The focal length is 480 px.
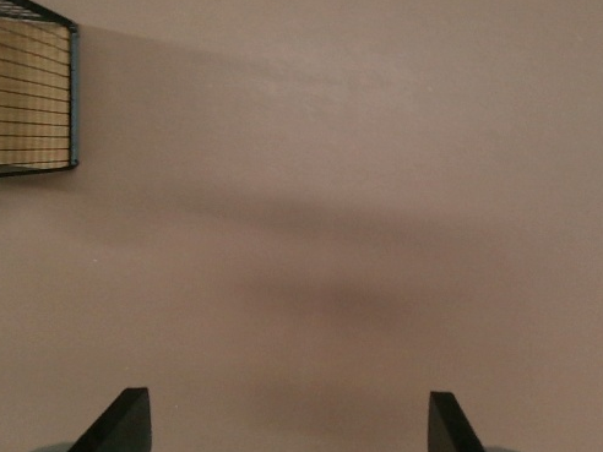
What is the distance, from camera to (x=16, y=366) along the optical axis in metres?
0.601

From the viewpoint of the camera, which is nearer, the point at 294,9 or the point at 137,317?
the point at 294,9

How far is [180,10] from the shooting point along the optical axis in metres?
0.515

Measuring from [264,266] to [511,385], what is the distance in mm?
330

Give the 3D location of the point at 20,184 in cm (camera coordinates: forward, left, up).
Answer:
(56.2, 32.4, 4.8)

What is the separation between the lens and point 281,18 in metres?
0.508

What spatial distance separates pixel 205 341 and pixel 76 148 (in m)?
0.266

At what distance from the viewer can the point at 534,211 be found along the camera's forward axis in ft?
1.705

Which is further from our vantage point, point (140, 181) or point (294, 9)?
point (140, 181)

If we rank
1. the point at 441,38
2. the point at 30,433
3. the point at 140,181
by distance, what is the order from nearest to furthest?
1. the point at 441,38
2. the point at 140,181
3. the point at 30,433

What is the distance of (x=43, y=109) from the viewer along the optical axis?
52.8 centimetres

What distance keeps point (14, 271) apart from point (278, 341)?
0.327 meters

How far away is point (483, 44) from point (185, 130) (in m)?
0.336

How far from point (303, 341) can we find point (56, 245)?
1.023 ft

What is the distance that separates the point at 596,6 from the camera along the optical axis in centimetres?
47.9

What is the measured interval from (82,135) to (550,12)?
527 millimetres

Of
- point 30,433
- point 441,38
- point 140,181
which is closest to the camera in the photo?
point 441,38

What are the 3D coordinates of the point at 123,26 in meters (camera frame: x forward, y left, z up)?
(0.522, 0.192, 0.216)

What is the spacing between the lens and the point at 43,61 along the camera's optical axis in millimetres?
520

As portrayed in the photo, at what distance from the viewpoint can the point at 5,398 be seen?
0.609 m

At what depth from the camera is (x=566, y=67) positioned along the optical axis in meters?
0.492

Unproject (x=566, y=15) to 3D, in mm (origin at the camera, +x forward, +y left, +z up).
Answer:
(483, -279, 222)

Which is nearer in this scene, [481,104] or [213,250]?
[481,104]
